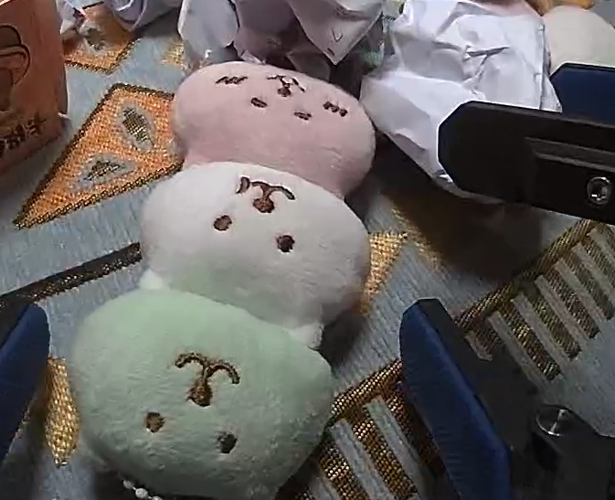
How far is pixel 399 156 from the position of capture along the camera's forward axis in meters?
0.17

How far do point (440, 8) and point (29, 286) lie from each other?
132 mm

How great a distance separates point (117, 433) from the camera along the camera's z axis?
0.09m

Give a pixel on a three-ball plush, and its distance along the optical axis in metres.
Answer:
(227, 278), 0.111 metres

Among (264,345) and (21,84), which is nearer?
(264,345)

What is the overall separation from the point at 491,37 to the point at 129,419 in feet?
0.40

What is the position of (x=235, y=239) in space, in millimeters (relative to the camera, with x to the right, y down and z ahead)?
(-14, -2, 112)

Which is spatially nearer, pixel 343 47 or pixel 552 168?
pixel 552 168

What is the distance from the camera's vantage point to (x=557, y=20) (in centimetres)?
18.4

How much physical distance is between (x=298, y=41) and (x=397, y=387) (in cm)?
9.7

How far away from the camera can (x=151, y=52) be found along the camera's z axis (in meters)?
0.18

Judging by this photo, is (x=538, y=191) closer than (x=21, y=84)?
Yes

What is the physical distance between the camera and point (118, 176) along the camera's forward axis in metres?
0.15

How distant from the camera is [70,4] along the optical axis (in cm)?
16.3

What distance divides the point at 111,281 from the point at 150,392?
0.161ft

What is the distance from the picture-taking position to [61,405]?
0.12m

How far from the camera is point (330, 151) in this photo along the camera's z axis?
0.13m

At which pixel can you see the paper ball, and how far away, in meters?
(456, 68), 0.137 meters

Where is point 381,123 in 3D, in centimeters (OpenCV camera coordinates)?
(2.0, -3.3, 14.6)
